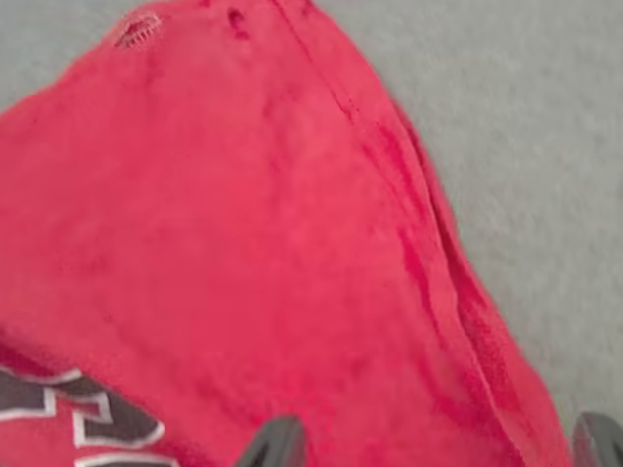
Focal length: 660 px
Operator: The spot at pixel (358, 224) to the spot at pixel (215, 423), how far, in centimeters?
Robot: Approximately 8.3cm.
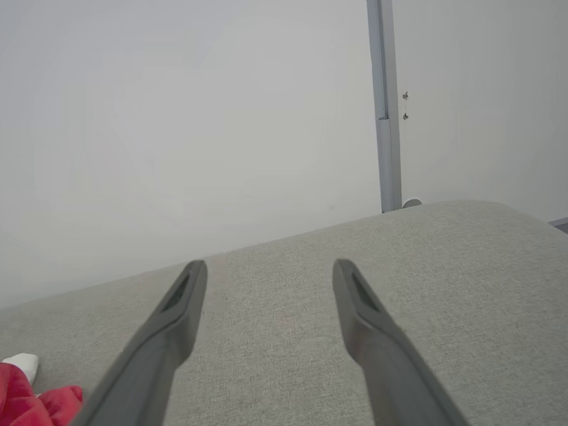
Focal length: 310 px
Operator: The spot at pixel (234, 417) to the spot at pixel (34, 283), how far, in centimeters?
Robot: Approximately 58.6cm.
